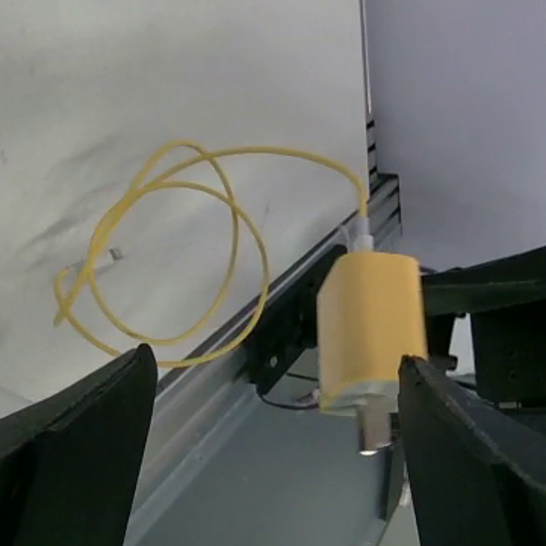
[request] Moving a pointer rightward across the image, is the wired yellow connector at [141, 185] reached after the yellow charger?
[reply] No
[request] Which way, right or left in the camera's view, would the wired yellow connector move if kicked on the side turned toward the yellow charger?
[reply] Left
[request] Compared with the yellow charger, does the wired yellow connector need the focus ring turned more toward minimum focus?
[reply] No
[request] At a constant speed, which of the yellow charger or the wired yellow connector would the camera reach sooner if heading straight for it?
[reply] The yellow charger
